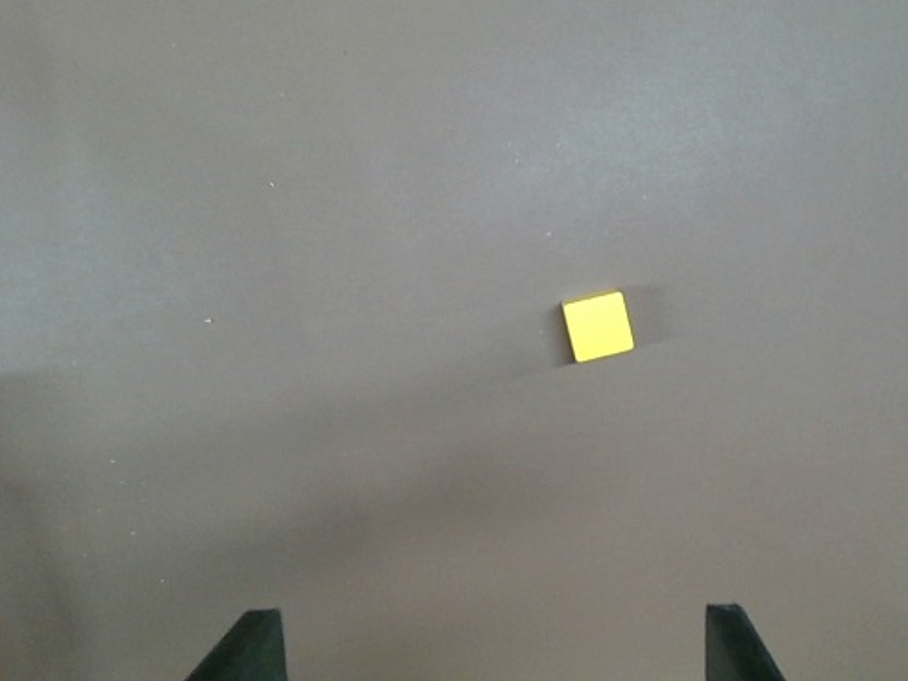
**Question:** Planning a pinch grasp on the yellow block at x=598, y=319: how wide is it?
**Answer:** Approx. 5.0 cm

